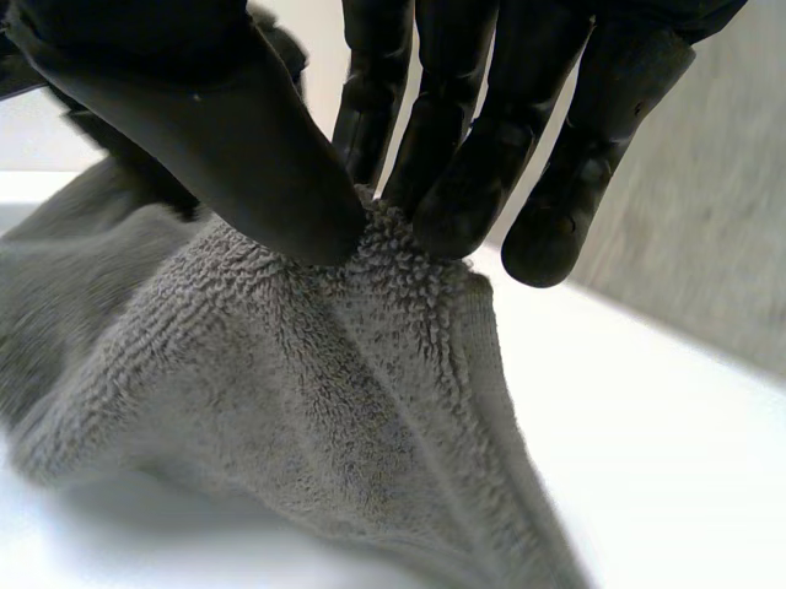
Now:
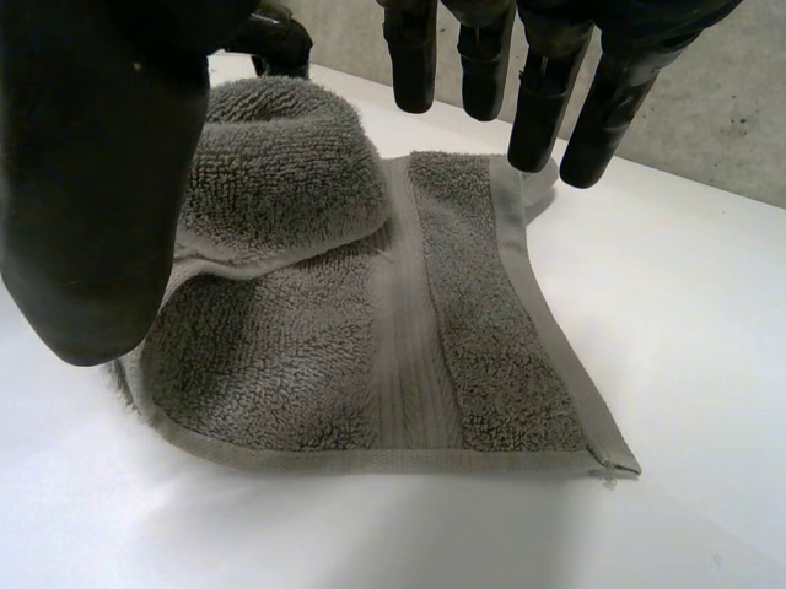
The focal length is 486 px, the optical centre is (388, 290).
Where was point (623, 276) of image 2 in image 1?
[635, 512]
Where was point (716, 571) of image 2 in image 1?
out of view
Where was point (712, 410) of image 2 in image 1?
out of view
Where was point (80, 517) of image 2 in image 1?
out of view
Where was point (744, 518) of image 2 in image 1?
out of view
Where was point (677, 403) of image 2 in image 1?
out of view
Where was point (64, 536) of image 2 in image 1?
out of view
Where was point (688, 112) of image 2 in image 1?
[725, 292]
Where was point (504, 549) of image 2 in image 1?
out of view
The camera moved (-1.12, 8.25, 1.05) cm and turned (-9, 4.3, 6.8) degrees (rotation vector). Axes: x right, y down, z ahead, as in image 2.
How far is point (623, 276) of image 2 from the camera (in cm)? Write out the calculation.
Same point in image 1: (635, 512)
Lens distortion: small
Corrected for the turn = (635, 512) rotated by (9, -4.3, -6.8) degrees = (598, 394)
Shift in y = 394 - 276 = 118 px
Pixels from centre = 394 - 290 = 104 px
Depth = (focal length · move down - pixels from centre · move ahead) / shift = (486 · 8.25 - 104 · 1.05) / 118 = (4009.5 - 109.2) / 118 = 3900.3 / 118 = 33.1 cm
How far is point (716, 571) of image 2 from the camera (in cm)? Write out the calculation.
Same point in image 1: out of view, so can't triangulate
Depth by eye ≈ 15.6 cm
